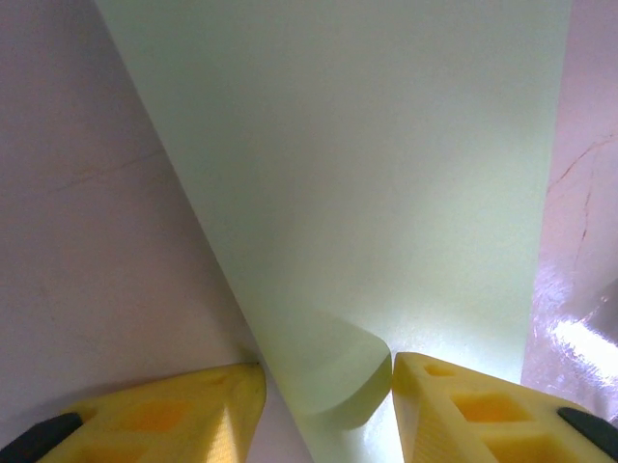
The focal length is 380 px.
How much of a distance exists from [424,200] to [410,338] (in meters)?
0.043

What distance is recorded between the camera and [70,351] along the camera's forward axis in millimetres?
68

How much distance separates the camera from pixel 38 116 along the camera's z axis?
0.052 m

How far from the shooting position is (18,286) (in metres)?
0.060

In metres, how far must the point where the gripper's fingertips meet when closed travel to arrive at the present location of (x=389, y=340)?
0.024

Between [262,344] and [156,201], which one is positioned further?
[262,344]

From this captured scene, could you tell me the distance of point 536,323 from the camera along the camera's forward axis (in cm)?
14.5

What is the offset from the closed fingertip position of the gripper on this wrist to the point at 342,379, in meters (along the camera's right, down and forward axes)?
(0.007, 0.005, 0.009)

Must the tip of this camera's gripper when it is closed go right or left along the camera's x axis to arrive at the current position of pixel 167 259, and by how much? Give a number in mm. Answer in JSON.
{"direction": "left", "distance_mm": 27}

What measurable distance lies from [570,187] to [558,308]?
0.057 meters

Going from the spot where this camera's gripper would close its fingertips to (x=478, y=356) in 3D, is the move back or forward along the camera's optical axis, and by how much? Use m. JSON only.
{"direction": "forward", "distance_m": 0.039}

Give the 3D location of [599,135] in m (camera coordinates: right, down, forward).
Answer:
(0.086, -0.028, 0.112)

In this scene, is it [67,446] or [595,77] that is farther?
[595,77]

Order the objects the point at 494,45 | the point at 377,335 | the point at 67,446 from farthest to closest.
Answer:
the point at 377,335
the point at 494,45
the point at 67,446

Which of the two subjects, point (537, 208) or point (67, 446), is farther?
point (537, 208)

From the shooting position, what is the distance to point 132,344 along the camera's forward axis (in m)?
0.073

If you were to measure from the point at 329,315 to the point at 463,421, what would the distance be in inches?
1.46

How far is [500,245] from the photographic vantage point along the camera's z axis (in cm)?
11.1

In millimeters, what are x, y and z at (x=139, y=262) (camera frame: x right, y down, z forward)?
(-30, 6, 67)

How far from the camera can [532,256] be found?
0.122 metres

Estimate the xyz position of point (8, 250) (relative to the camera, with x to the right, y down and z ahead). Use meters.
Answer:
(-0.046, 0.003, 0.057)

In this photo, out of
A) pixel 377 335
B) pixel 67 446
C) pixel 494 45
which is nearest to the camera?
pixel 67 446

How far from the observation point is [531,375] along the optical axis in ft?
0.542

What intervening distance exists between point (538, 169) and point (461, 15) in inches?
2.08

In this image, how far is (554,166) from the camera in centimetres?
10.8

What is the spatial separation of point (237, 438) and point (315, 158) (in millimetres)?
59

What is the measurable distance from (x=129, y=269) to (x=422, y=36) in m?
0.069
